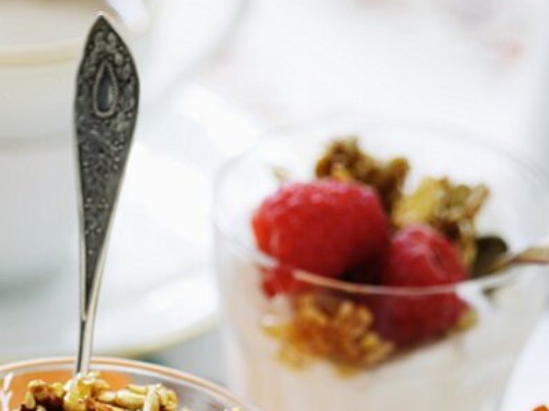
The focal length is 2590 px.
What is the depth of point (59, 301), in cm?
62.1
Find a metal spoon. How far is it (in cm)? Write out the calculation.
Position in the image: (102, 160)
Edges: (84, 371), (108, 21)
Span in pixels = √((108 - 84)² + (371 - 21)²) = 351 px
True span ≈ 6.7 cm
Depth = focal length × true span / span in pixels = 2590 × 6.7 / 351 = 49.4 cm
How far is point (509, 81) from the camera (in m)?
0.721
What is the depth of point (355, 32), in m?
0.747
